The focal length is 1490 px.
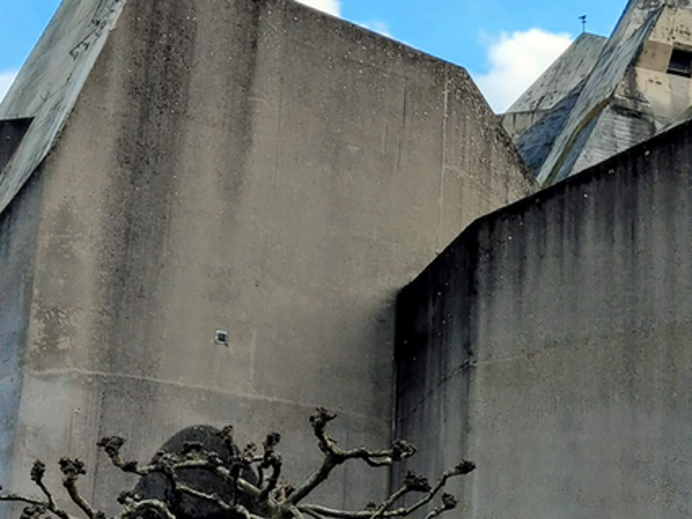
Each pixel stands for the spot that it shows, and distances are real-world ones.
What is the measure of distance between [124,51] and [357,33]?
5.39 meters

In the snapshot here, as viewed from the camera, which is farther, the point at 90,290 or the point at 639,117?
the point at 639,117

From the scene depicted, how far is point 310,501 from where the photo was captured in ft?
99.6

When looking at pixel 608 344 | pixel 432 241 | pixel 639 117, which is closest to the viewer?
pixel 608 344

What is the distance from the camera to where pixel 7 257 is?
2965 cm

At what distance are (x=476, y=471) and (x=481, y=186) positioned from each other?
9.19 m

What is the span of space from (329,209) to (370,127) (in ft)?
7.19

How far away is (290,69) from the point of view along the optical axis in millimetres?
32831

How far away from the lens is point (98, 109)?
100 ft

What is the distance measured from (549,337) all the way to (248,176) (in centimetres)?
732

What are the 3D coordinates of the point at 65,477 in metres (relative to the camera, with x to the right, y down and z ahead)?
(-2.22, 1.76, 12.31)

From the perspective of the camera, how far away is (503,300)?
29.4 meters

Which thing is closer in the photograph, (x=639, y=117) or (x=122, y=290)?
(x=122, y=290)

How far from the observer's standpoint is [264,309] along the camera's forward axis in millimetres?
31108

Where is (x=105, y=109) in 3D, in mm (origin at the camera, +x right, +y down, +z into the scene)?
(-4632, -2896, 30692)

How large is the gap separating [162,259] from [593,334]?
28.4ft

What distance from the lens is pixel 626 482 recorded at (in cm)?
2701

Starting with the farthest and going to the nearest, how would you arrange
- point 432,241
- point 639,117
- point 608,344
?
1. point 639,117
2. point 432,241
3. point 608,344

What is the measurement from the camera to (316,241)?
105 feet

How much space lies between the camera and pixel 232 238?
102 ft

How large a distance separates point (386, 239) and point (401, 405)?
370 cm

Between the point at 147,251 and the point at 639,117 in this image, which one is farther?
the point at 639,117

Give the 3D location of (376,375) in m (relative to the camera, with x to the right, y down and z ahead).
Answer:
(0.67, 2.47, 32.03)
